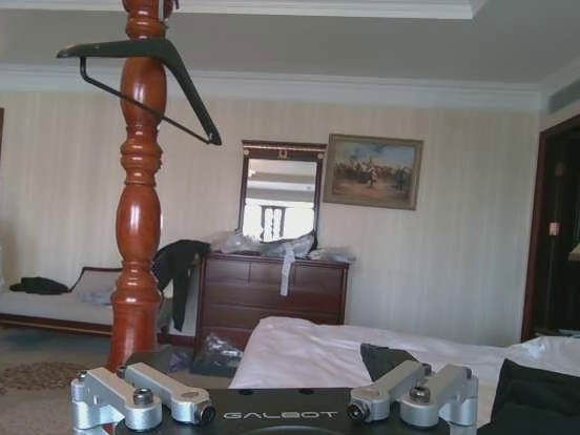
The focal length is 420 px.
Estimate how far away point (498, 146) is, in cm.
355.4
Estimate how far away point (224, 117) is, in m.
3.795
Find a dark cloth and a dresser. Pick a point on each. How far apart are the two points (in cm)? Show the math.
Dark cloth: pixel (29, 284), depth ≈ 374.2 cm
Dresser: pixel (240, 286), depth ≈ 330.4 cm
Gap across the image ≈ 191.6 cm
Depth gap = 374.2 - 330.4 = 43.8 cm
Distance = √(gap across the image² + depth gap²) = √(191.6² + 43.8²) = 196.5 cm
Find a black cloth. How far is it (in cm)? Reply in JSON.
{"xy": [174, 260], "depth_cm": 302.1}
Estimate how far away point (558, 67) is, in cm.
318.9
